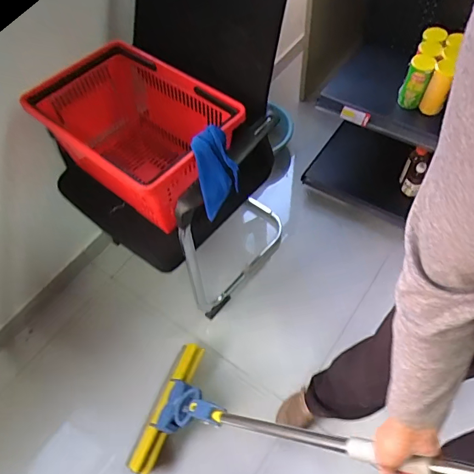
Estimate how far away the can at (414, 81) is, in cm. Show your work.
Endpoints: (426, 55), (405, 109)
Physical span ≈ 18.6 cm
Span in pixels = √((426 - 405)² + (109 - 55)²) = 58 px
Focal length ≈ 420 px
Distance from the camera = focal length × physical span / span in pixels = 420 × 18.6 / 58 = 134.7 cm
